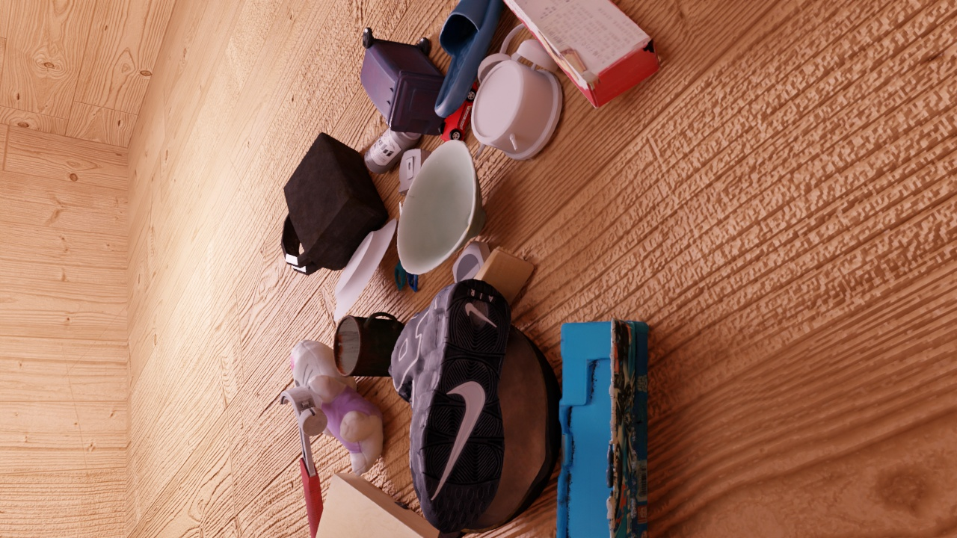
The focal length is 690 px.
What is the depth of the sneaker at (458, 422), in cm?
73.0
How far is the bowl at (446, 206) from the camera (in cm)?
83.9
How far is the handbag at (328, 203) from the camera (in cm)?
111.4
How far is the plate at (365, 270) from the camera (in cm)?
100.3
